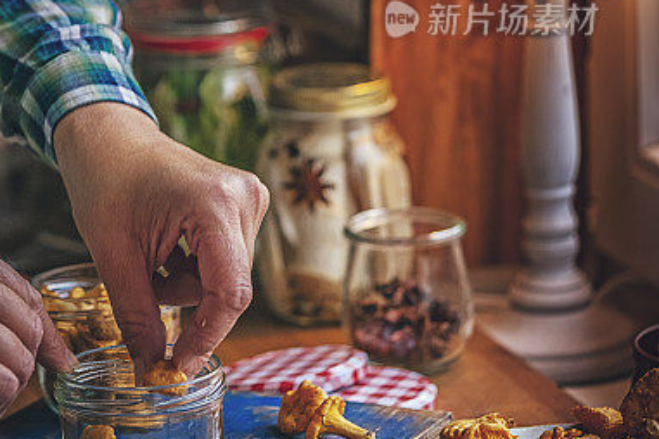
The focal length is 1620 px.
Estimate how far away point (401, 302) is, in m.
1.365
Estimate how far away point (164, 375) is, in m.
1.100
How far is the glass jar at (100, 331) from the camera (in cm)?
124.5
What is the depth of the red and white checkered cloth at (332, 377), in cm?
127.5
